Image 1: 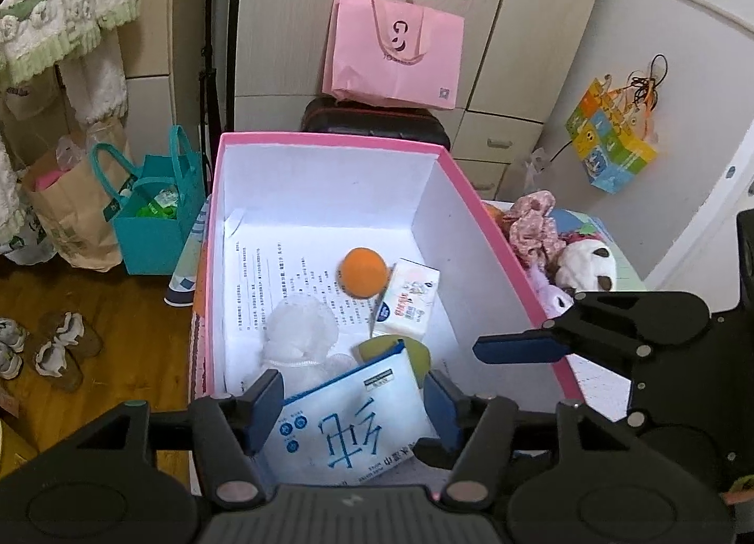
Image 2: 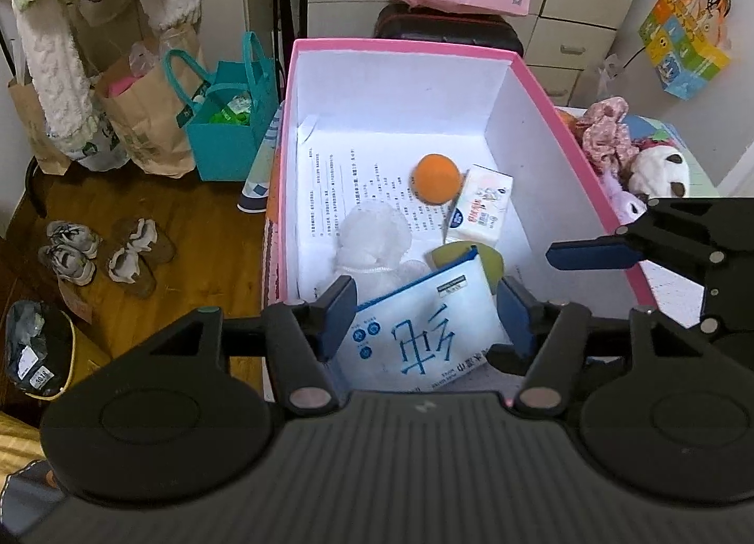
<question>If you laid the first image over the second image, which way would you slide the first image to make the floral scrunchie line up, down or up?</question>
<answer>up</answer>
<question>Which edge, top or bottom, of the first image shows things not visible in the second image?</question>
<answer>top</answer>
